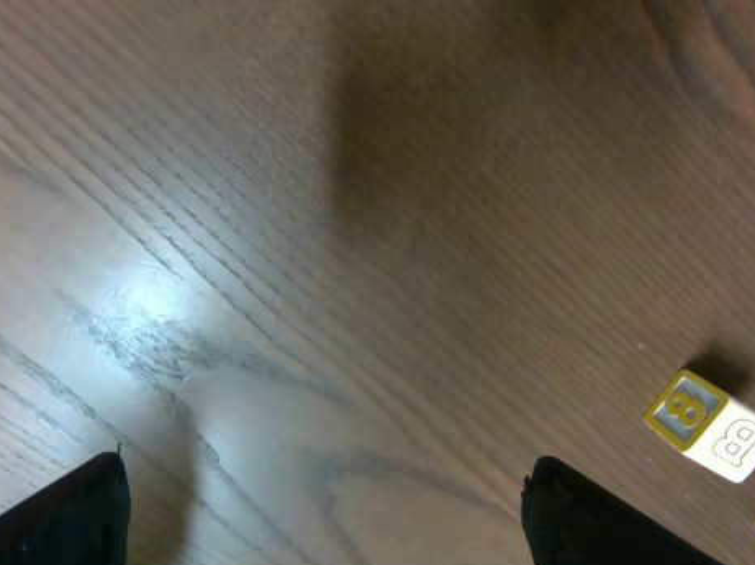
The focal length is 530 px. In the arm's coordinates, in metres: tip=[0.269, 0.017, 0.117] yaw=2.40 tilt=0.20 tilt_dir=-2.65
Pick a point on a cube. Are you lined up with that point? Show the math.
Cube: at (723, 434)
Where the gripper would land: (305, 296)
Error right in the picture ≈ 0.164 m
Error up in the picture ≈ -0.049 m
Picture right, in the arm's axes = (cos(yaw), sin(yaw)) = (cos(2.40), sin(2.40)) = (-0.737, 0.675)
Picture up, in the arm's axes = (-sin(yaw), cos(yaw)) = (-0.675, -0.737)
Move = error right × picture right + error up × picture up = 0.164 × (-0.737, 0.675) + (-0.049) × (-0.675, -0.737) = (-0.088, 0.147) m
New position = tip + move = (0.269, 0.017) + (-0.088, 0.147) = (0.181, 0.164) m
Length of the move = √((-0.088)² + 0.147²) = 0.171 m
Lined up (within 0.02 m)? 0.171 ≥ 0.02, so no
